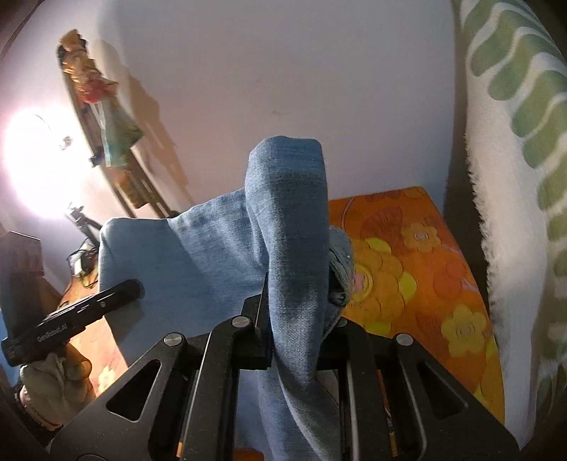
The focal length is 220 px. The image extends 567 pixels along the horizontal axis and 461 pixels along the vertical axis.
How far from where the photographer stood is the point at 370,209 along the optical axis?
345 millimetres

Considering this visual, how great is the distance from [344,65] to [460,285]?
1.108 feet

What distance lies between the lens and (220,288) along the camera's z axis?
0.493 feet

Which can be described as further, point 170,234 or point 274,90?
point 274,90

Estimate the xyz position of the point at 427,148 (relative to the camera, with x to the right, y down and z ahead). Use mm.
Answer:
(257, -142, 305)

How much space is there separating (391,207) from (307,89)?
9.19 inches

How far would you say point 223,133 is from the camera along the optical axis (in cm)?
32.4

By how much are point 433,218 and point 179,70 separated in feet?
1.541

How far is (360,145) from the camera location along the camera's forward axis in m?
0.325

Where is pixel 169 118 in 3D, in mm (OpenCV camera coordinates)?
(-196, -188, 301)

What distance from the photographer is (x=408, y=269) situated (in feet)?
0.810

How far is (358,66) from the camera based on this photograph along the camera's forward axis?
0.770 ft

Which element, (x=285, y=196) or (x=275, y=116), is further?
(x=275, y=116)

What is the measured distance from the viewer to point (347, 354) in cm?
6.3

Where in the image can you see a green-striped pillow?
(513, 177)

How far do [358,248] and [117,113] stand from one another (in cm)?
41.4

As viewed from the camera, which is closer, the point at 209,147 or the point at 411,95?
the point at 411,95

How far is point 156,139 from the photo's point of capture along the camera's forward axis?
0.327 m
